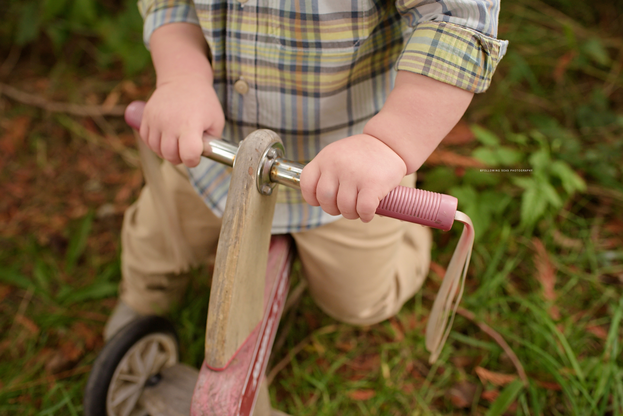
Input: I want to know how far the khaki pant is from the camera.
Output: It's roughly 20.2 inches from the lens.
